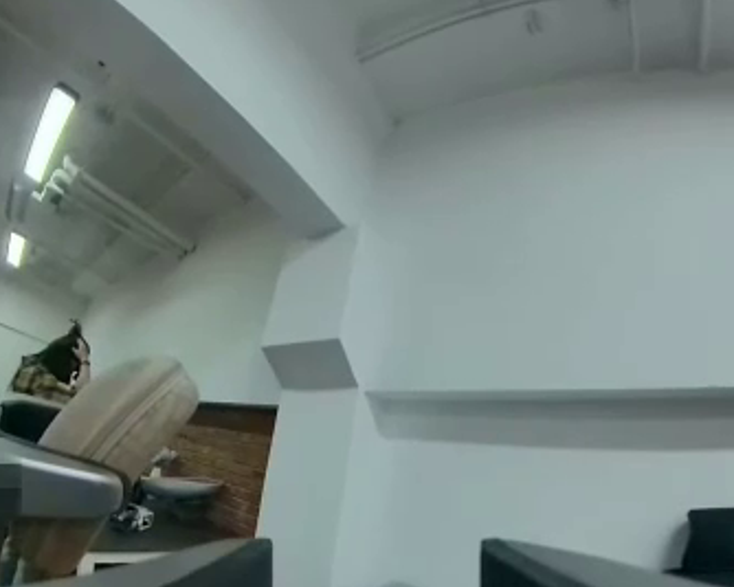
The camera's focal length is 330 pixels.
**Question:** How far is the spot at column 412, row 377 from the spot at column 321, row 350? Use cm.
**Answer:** 33.0 cm

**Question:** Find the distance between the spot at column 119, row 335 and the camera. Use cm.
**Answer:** 314.9 cm

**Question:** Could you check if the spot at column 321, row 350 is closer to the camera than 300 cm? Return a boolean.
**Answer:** True

